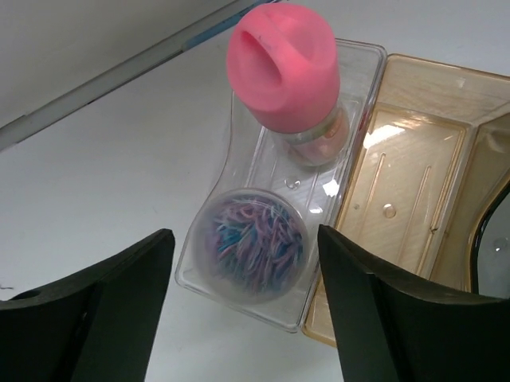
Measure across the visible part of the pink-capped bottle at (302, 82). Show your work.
Actual size ≈ 3.9 cm
Edges: (235, 93), (339, 77)
Size in pixels = √((339 - 235)² + (93 - 77)²) = 105 px
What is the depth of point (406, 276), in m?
0.086
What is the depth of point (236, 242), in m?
0.189
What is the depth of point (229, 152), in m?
0.251
